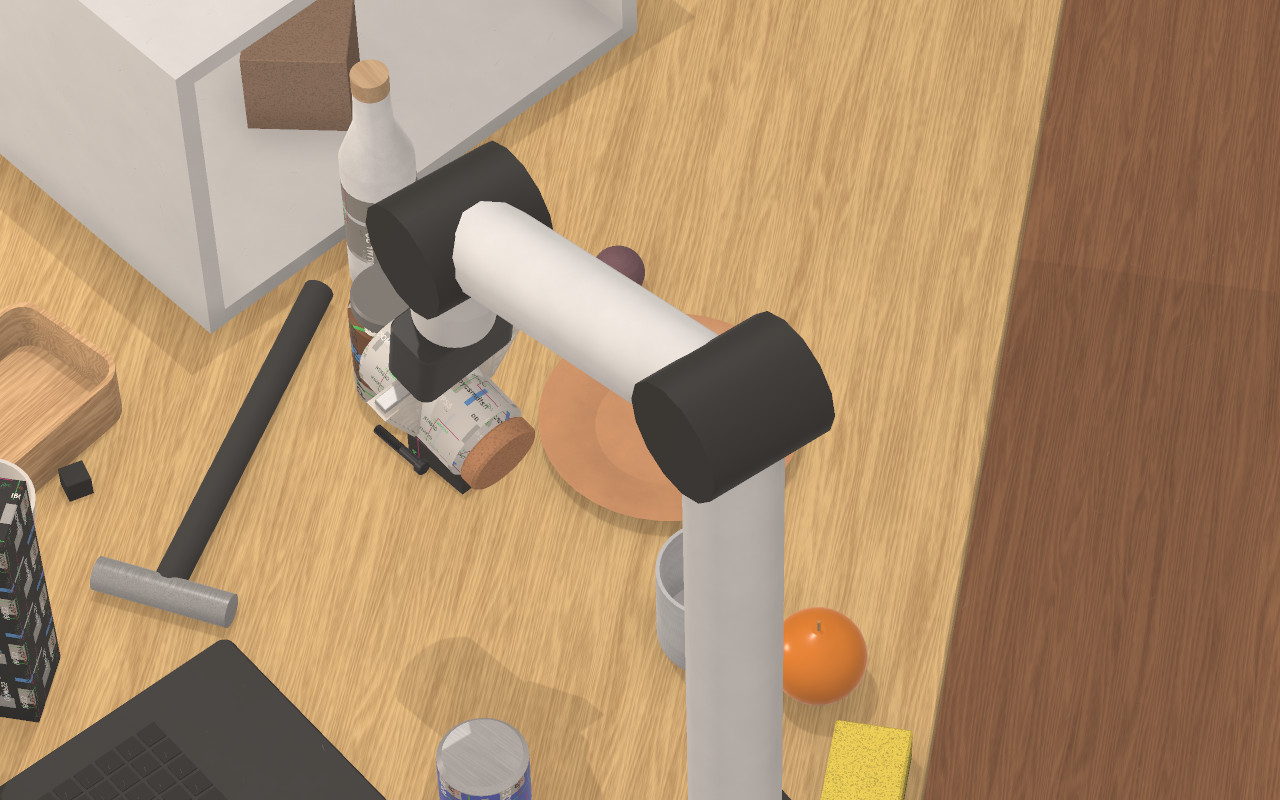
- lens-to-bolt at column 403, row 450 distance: 354 cm
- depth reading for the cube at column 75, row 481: 352 cm
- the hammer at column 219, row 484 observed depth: 351 cm
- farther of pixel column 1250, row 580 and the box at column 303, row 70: Pixel column 1250, row 580
